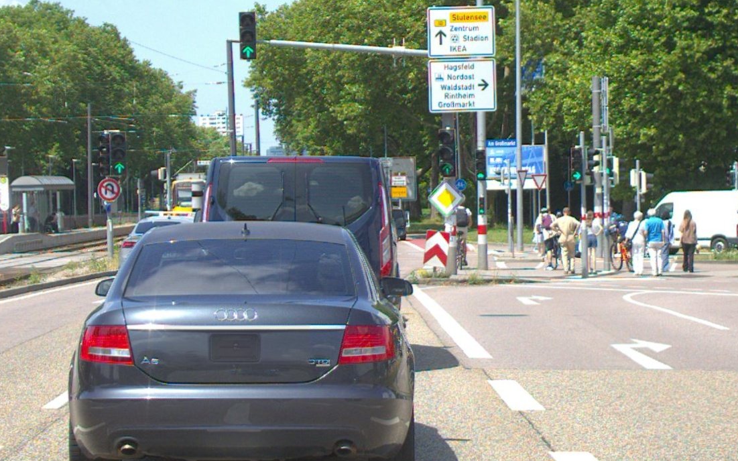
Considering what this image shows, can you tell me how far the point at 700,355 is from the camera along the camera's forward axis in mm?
23870

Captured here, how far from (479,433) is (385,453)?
4.04m

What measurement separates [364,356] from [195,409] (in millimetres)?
884

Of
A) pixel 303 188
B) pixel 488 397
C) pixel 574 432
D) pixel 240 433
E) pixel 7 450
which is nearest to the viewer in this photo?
pixel 240 433

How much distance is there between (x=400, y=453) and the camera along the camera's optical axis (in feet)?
38.1

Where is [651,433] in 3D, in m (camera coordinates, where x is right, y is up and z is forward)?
(1.91, -1.37, 15.52)

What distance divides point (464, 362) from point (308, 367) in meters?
11.4

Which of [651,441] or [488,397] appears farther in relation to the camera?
[488,397]

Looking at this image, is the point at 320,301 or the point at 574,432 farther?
the point at 574,432

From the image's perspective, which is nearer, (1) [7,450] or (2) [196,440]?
(2) [196,440]

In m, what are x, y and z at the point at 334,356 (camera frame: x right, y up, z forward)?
(-0.17, -0.63, 11.47)

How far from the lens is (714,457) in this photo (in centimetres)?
1414

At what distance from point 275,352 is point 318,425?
1.38ft

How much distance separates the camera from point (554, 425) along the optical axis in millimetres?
15982

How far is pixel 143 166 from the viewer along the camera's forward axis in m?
59.4

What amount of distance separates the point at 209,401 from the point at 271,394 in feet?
1.02

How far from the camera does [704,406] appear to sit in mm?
17768

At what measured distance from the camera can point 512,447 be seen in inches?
572

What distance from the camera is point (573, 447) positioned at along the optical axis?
1461 cm

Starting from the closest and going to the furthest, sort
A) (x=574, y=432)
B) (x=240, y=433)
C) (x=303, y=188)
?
(x=240, y=433)
(x=574, y=432)
(x=303, y=188)

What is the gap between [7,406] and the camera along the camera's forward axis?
17.5m

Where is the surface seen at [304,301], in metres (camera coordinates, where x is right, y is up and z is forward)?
(-0.32, -0.35, 11.53)

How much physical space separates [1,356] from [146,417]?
40.2ft
